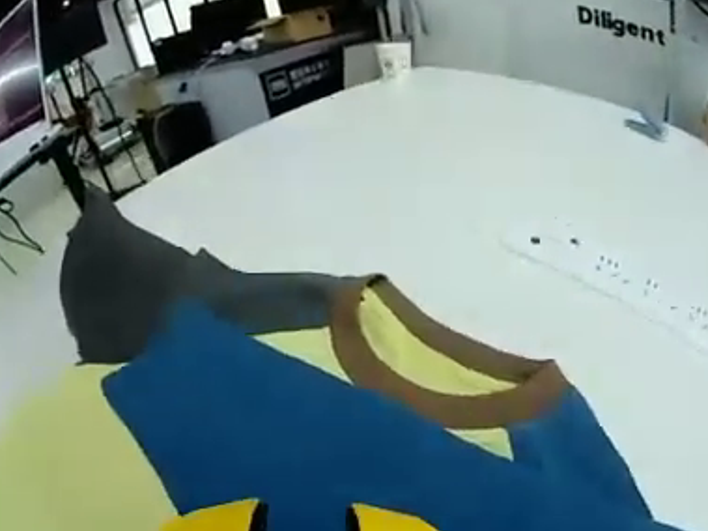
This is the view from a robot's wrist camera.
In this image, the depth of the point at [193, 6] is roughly 2153mm.
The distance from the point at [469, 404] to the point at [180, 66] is 2788mm.
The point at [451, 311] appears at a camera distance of 237mm.
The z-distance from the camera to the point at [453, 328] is 225mm.
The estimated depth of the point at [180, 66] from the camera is 2251mm.
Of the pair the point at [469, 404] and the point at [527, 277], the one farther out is the point at [527, 277].
